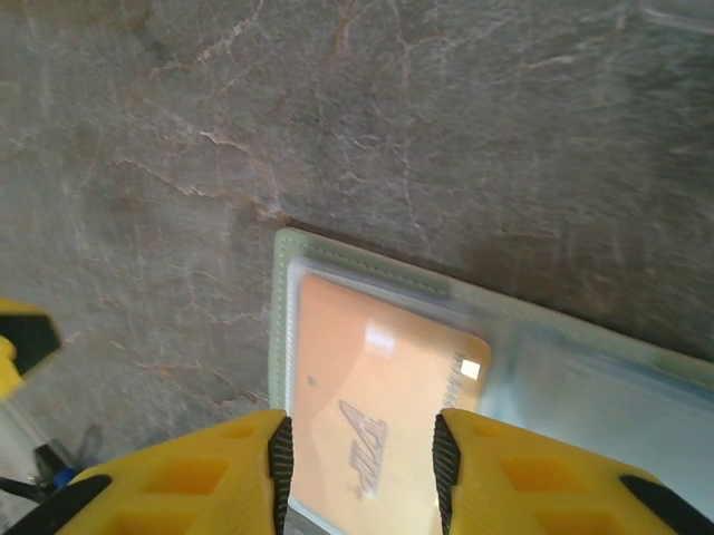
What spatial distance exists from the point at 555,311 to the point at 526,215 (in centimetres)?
2.2

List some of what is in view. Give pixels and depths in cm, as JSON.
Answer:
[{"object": "orange-tan credit card", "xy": [367, 373], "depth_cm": 11.7}]

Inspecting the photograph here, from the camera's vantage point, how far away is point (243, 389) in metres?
0.17

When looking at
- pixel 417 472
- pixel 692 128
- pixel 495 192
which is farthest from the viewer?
pixel 417 472

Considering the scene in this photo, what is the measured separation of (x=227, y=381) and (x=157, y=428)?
0.285 ft

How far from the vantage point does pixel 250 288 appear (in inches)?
6.11

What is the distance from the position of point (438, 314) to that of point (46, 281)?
28.1cm

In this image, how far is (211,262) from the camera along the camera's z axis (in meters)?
0.17

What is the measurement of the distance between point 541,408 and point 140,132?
169 millimetres

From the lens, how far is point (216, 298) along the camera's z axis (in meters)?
0.17

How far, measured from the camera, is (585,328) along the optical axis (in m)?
0.09

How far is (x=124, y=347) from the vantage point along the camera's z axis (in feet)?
0.76

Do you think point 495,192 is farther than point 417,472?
No

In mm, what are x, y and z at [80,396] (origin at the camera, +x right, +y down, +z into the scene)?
(-192, 91, 296)

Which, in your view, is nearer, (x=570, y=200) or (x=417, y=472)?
(x=570, y=200)

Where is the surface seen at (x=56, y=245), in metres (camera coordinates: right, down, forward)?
(-0.177, -0.011, 0.251)

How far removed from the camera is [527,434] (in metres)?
0.08

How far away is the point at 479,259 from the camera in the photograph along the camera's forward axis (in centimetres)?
10.2
